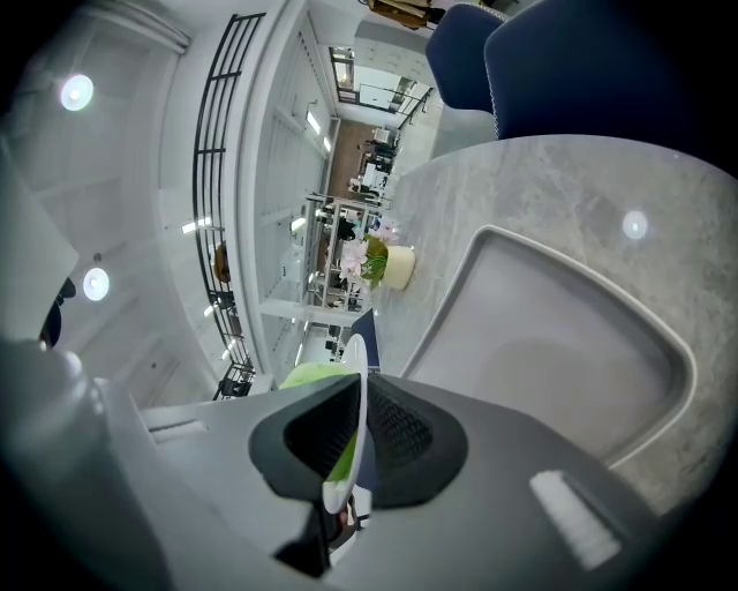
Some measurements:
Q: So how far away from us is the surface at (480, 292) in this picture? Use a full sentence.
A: Seen from the camera, the surface at (480, 292) lies at a depth of 21.6 centimetres.
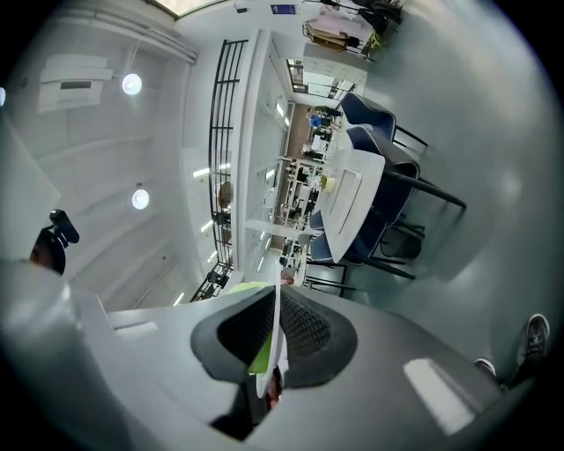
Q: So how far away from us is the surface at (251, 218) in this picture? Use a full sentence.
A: Seen from the camera, the surface at (251, 218) lies at a depth of 461.7 centimetres.
